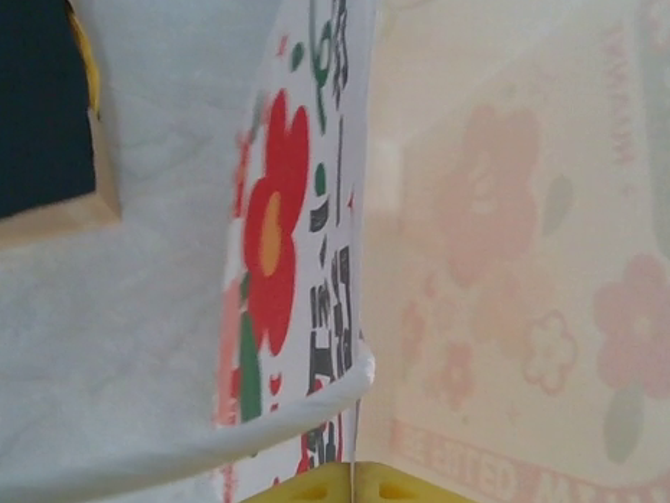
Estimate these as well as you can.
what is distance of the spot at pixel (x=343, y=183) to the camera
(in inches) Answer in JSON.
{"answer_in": 4}
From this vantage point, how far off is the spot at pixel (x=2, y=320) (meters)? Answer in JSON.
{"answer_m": 0.38}
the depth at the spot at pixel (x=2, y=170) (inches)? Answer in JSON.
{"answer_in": 14}
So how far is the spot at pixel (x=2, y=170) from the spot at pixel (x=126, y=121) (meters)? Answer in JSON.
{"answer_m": 0.10}
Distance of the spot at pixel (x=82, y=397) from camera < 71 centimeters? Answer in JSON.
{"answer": true}
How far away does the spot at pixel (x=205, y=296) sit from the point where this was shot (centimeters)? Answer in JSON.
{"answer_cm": 40}
